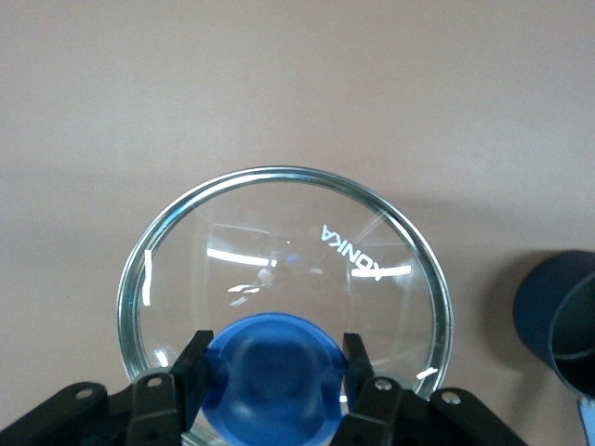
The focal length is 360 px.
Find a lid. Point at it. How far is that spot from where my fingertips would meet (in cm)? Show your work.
Where the fingertips would meet: pixel (277, 363), depth ≈ 16.4 cm
Lid: pixel (273, 250), depth ≈ 42.8 cm
Forward = object depth - fingertip depth = 42.8 - 16.4 = 26.4 cm
Right of the fingertips ≈ -2.1 cm
Down from the fingertips ≈ -3.5 cm
Total distance = √(forward² + right² + down²) = √(26.4² + (-2.1)² + (-3.5)²) = 26.7 cm
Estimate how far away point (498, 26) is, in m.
0.425
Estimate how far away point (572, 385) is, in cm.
41.9
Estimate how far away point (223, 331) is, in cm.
14.2
